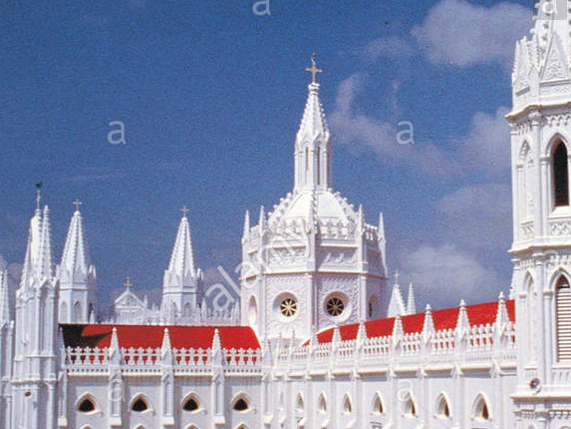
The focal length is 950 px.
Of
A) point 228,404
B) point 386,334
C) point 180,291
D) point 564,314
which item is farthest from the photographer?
point 180,291

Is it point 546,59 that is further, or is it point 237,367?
point 237,367

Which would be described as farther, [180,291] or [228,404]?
[180,291]

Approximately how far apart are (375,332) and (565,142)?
19.2 meters

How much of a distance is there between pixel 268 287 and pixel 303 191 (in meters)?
6.76

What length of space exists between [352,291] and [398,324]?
58.0 feet

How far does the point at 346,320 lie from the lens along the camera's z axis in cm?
5509

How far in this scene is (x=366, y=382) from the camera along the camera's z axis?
1594 inches

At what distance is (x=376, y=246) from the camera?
5720 centimetres

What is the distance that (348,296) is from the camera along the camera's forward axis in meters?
55.5

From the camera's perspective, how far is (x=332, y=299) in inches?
2180

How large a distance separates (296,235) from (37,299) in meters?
15.0

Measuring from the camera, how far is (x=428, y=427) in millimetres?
34464

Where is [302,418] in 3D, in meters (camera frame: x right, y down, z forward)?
(0.83, 10.26, 47.27)

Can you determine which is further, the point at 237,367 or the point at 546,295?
the point at 237,367

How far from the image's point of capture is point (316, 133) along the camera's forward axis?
58862 mm

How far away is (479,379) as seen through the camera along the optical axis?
102 ft

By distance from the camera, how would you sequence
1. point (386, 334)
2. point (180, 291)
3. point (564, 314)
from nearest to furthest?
1. point (564, 314)
2. point (386, 334)
3. point (180, 291)

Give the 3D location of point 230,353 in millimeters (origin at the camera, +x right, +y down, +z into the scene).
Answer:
(-3044, 7751, 52923)

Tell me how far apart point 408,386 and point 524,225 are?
39.2 ft

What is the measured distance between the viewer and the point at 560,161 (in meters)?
26.7

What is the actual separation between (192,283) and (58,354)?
103 feet

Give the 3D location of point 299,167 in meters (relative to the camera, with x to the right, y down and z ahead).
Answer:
(0.91, -2.90, 59.53)
